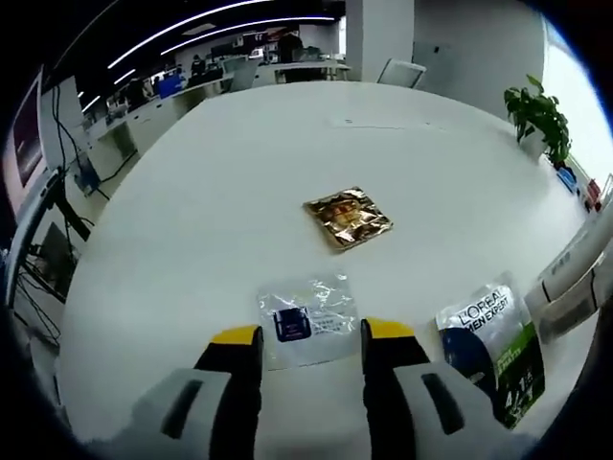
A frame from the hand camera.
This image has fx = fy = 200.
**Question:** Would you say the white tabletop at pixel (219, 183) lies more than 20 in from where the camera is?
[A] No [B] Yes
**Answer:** A

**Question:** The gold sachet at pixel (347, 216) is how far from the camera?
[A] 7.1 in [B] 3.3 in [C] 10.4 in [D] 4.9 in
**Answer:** A

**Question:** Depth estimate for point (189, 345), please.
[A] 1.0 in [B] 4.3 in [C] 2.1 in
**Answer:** B

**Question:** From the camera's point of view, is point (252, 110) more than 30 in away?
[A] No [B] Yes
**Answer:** A

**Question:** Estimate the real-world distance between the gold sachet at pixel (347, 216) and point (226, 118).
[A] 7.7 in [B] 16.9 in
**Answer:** B

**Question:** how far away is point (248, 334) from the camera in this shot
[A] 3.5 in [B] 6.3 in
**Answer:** A

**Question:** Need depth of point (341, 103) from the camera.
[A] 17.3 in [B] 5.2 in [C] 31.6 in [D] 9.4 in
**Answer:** A

